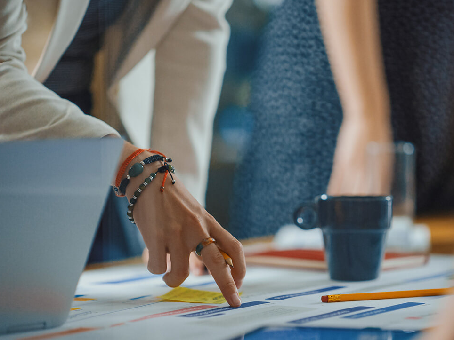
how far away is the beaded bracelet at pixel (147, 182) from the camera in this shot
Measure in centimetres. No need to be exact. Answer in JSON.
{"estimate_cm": 97}
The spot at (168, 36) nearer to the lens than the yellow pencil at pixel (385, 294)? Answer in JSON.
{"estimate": false}
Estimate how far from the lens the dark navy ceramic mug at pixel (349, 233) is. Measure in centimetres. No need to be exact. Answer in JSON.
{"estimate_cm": 112}
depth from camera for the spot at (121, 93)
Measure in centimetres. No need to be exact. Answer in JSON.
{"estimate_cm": 132}
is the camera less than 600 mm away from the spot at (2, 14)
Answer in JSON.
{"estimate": false}
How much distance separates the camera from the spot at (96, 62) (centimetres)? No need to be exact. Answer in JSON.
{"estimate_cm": 128}
